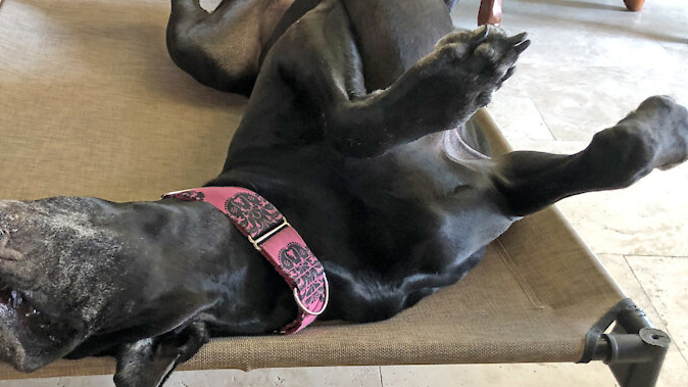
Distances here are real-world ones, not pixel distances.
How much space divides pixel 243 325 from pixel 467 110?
39 centimetres

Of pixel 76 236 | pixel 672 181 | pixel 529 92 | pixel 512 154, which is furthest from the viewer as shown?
pixel 529 92

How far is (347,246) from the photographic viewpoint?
116cm

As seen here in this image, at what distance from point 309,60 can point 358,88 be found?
0.31 ft

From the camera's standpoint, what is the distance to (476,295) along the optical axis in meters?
1.27

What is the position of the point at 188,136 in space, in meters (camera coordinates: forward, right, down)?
(1.67, -0.32, -0.12)

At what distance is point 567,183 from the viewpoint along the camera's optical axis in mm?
1188

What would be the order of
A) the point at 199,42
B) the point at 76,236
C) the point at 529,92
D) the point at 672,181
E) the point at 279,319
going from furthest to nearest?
the point at 529,92 → the point at 672,181 → the point at 199,42 → the point at 279,319 → the point at 76,236

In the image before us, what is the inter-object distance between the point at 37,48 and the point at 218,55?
46 centimetres

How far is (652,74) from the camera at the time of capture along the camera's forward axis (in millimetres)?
2915

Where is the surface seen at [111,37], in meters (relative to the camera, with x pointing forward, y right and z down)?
(1.99, -0.57, -0.39)

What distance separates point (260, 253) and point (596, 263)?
1.75 feet

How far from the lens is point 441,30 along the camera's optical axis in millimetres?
1341

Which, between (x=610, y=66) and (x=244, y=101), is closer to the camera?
(x=244, y=101)

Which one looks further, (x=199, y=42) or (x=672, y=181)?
(x=672, y=181)

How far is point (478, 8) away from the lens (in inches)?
134

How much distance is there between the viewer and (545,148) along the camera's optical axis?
2339 mm

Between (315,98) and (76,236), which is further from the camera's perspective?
(315,98)

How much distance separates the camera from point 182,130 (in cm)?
168

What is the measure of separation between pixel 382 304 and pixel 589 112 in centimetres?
163

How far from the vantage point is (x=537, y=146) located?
7.77 ft

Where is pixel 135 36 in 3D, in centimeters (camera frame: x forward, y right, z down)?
(201, -52, -39)

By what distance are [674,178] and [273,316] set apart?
4.99ft
